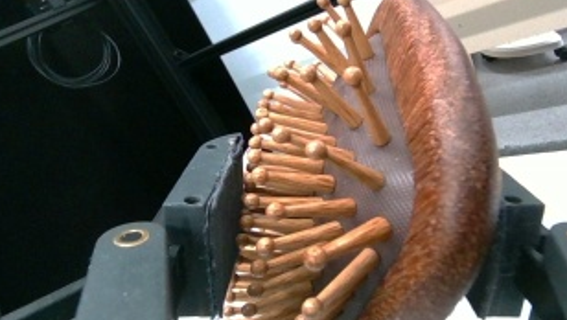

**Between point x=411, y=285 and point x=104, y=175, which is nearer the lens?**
Point x=411, y=285

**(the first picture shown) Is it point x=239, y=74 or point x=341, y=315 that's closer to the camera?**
Point x=341, y=315

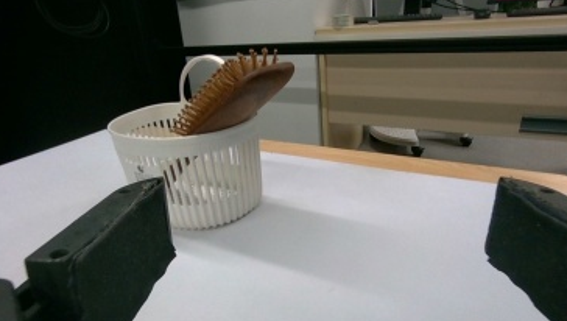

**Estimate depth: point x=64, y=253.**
0.2 ft

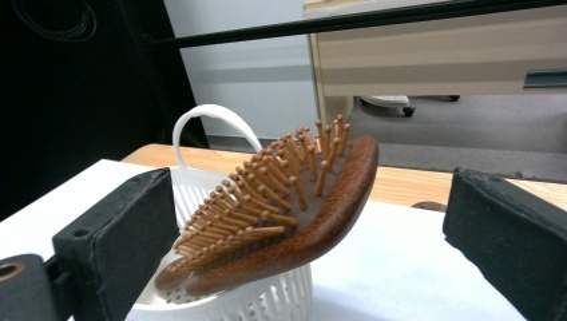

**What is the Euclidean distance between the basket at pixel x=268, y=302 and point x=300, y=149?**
0.3 ft

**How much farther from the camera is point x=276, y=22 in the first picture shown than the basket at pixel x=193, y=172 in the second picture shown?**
2.6 ft

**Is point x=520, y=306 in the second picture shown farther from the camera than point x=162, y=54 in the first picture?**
No

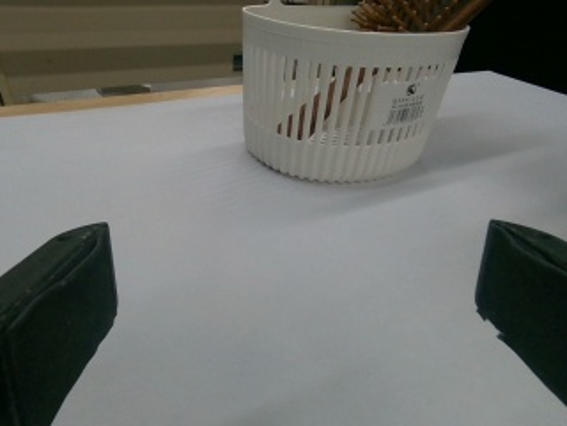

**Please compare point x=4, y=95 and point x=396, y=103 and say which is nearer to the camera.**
Point x=396, y=103

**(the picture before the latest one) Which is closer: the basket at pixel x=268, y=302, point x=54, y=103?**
The basket at pixel x=268, y=302

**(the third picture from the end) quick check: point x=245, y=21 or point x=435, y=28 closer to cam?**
Point x=435, y=28

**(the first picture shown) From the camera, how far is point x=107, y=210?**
4.5 ft

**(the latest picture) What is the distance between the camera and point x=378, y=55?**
0.7 ft

